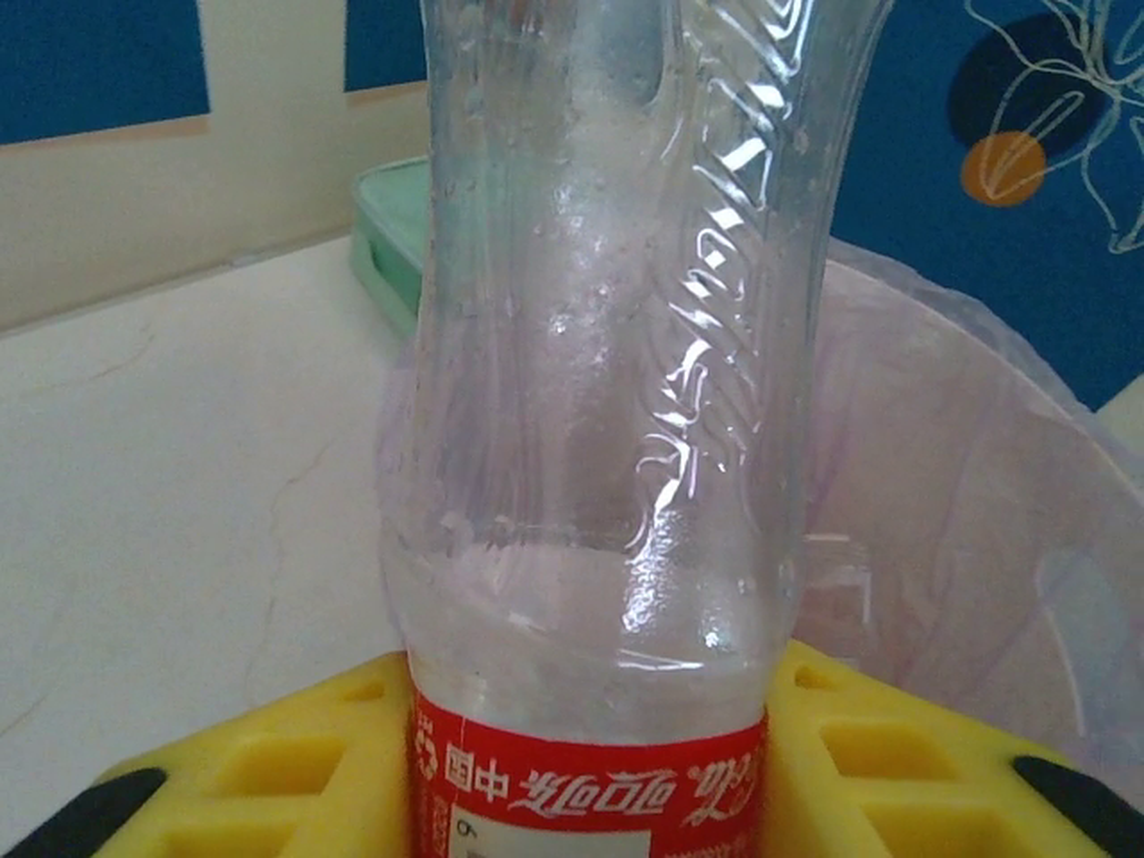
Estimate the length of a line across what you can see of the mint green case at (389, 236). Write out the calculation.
Physical span ~ 14.8 cm
Opposite edges: (386, 318), (392, 163)
Span in the image = sqrt((392 - 386)**2 + (318 - 163)**2) = 155 px
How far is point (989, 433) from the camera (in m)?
0.299
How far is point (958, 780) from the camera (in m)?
0.061
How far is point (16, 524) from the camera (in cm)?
43.8
